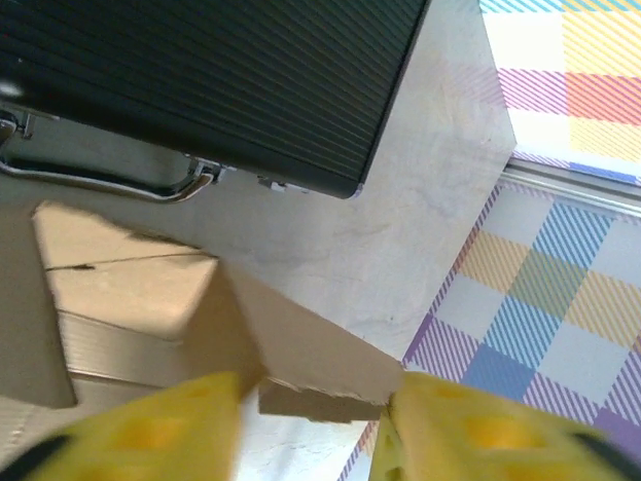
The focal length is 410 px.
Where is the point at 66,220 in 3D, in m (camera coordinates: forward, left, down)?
(0.209, 0.133, -0.011)

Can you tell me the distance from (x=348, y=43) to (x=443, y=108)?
0.850 feet

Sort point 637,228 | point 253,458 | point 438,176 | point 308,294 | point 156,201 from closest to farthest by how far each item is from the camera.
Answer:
point 156,201
point 308,294
point 253,458
point 438,176
point 637,228

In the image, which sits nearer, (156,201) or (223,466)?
(223,466)

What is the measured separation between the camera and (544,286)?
640 millimetres

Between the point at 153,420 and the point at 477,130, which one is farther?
the point at 477,130

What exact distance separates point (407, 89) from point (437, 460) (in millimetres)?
374

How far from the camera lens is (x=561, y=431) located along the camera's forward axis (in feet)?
0.210

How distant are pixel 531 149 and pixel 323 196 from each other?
45.5 cm

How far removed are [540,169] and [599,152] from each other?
0.107m

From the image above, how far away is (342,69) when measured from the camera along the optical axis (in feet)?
0.735

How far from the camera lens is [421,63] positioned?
1.264 feet

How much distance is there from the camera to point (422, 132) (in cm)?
43.2

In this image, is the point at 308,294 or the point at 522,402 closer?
the point at 308,294

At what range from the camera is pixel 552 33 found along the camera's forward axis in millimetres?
411

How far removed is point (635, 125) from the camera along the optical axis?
0.478 metres

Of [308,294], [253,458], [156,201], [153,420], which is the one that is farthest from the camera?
[253,458]

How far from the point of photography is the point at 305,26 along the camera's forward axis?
196 millimetres

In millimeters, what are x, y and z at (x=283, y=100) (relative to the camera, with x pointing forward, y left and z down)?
(204, 19, -71)

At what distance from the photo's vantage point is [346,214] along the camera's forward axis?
388 millimetres

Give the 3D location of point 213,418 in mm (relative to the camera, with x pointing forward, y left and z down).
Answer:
(69, 18, 31)

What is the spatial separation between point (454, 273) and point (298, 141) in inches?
22.33

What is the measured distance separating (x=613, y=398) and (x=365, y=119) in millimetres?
562
